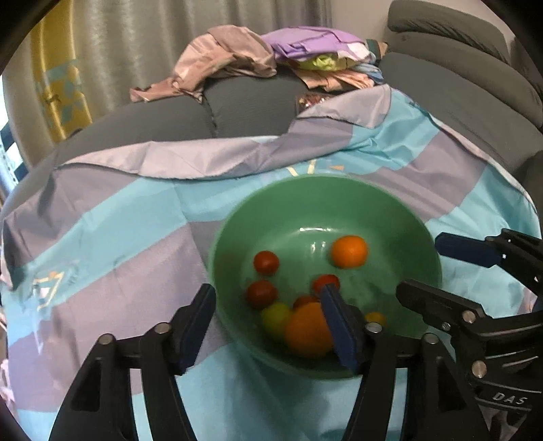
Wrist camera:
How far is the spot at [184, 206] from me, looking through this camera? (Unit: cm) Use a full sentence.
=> Relative to the camera, the spot at [184, 206] sits at a depth of 33.6 centimetres.
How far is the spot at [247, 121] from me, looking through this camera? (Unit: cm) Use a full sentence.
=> Relative to the camera, the spot at [247, 121] sits at a depth of 45.4 centimetres.
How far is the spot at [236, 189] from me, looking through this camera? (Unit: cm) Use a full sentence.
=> Relative to the camera, the spot at [236, 189] sits at a depth of 33.0 centimetres.
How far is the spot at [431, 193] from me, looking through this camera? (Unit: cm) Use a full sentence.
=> Relative to the camera, the spot at [431, 193] sits at a depth of 32.7 centimetres.
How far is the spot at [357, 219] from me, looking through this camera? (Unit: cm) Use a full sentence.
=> Relative to the camera, the spot at [357, 219] sits at a depth of 24.2 centimetres.
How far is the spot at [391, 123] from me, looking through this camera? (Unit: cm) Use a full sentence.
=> Relative to the camera, the spot at [391, 123] sits at a depth of 44.0 centimetres.
